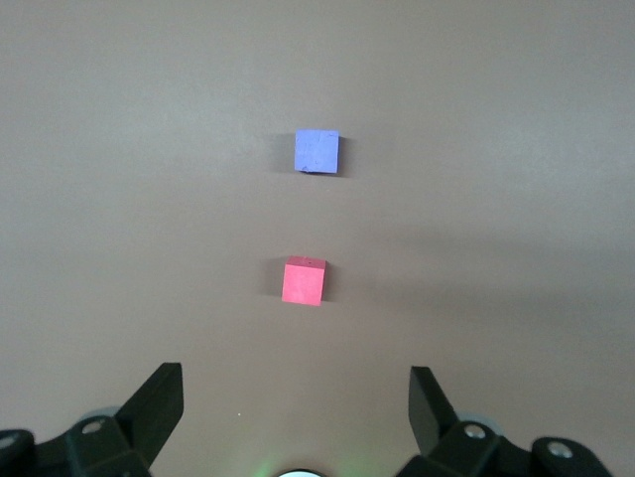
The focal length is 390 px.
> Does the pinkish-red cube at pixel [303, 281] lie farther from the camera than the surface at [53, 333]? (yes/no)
no
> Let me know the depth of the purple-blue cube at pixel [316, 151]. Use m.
0.550 meters
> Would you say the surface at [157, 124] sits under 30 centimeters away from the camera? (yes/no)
no
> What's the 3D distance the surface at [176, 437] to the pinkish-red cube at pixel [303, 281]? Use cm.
40.5 centimeters
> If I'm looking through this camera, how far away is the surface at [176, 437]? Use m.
0.707 meters
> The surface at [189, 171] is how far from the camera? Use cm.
62.2 centimeters
